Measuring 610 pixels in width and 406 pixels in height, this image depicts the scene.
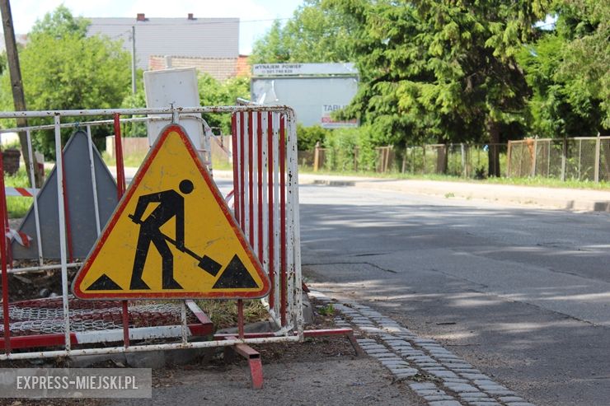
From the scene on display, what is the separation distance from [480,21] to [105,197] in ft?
155

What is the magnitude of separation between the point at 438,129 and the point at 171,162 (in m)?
59.0

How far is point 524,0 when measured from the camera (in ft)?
194

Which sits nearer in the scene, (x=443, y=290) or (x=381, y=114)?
(x=443, y=290)

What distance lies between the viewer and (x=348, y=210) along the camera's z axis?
35.2 m

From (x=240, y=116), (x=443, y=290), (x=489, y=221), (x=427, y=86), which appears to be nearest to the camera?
(x=240, y=116)

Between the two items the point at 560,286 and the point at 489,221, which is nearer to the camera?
the point at 560,286

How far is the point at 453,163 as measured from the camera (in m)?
70.4

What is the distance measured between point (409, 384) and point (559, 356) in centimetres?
206

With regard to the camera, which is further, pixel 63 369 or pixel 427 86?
pixel 427 86

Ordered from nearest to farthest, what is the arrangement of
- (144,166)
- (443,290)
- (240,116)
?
(144,166) → (240,116) → (443,290)

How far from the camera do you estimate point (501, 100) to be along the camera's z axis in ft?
203

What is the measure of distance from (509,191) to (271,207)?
36.8 metres

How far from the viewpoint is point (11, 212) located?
28.9 meters

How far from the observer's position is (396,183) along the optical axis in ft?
199

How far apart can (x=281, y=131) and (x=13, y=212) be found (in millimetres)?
19332

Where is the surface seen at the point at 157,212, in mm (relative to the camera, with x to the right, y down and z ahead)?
(-843, 56, 9242)

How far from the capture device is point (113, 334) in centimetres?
976

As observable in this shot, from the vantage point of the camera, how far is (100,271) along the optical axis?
30.3 feet

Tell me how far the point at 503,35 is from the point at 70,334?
2016 inches

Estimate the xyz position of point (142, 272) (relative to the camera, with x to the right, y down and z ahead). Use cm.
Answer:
(-93, 40, 928)

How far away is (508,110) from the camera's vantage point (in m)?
64.0

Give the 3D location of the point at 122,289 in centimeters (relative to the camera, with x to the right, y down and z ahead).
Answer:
(-104, 49, 926)
